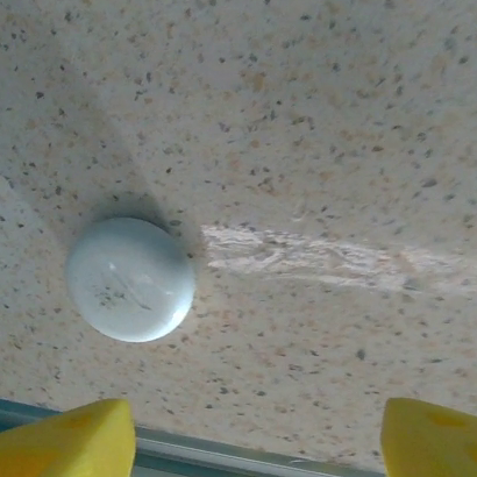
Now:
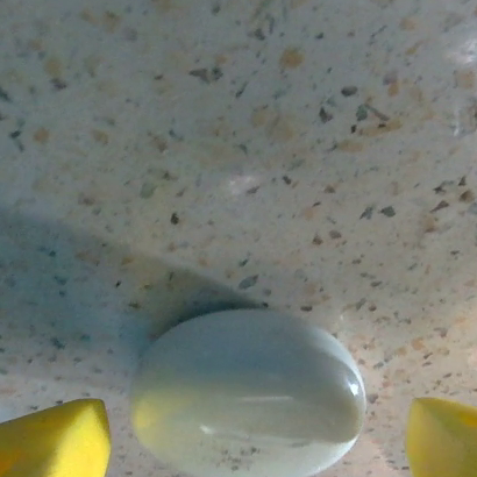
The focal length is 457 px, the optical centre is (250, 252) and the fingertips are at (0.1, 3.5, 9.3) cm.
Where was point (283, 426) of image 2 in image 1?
[145, 290]
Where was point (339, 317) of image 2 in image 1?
[200, 270]
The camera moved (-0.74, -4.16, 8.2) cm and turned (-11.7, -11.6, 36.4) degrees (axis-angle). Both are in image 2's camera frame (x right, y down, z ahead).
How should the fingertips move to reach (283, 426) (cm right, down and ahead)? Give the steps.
Match in image 1: (145, 290)
Lens distortion: small
Corrected for the turn = (145, 290) rotated by (11.7, 11.6, -36.4) degrees = (247, 228)
Disparity in y = 228 − 426 = -198 px
Pixels from centre = 228 − 252 = -24 px
Depth = (focal length × move down − pixels from centre × move ahead) ÷ disparity = (457 × (-4.16) − (-24) × 8.2) ÷ (-198) = (-1901.12 − (-196.8)) ÷ (-198) = -1704.32 ÷ (-198) = 8.6 cm
Right of the camera = (x − centre x) × depth ÷ focal length = (283 − 250) × 8.6 ÷ 457 = 0.6 cm
Down from the camera = (y − centre y) × depth ÷ focal length = (426 − 252) × 8.6 ÷ 457 = 3.3 cm
From the fingertips = (right, down, depth) − fingertips = (0.6, 3.3, 8.6) − (0.1, 3.5, 9.3) = (0.5, -0.2, -0.7) cm
Between the fingers? yes
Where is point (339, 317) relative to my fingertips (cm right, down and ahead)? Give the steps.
Match in image 1: (200, 270)
Lens distortion: small
Corrected for the turn = (200, 270) rotated by (11.7, 11.6, -36.4) degrees = (279, 180)
Disparity in y = 180 − 317 = -137 px
Pixels from centre = 180 − 252 = -72 px
Depth = (focal length × move down − pixels from centre × move ahead) ÷ disparity = (457 × (-4.16) − (-72) × 8.2) ÷ (-137) = (-1901.12 − (-590.4)) ÷ (-137) = -1310.72 ÷ (-137) = 9.6 cm
Right of the camera = (x − centre x) × depth ÷ focal length = (339 − 250) × 9.6 ÷ 457 = 1.9 cm
Down from the camera = (y − centre y) × depth ÷ focal length = (317 − 252) × 9.6 ÷ 457 = 1.4 cm
From the fingertips = (right, down, depth) − fingertips = (1.9, 1.4, 9.6) − (0.1, 3.5, 9.3) = (1.8, -2.1, 0.3) cm
Between the fingers? maybe
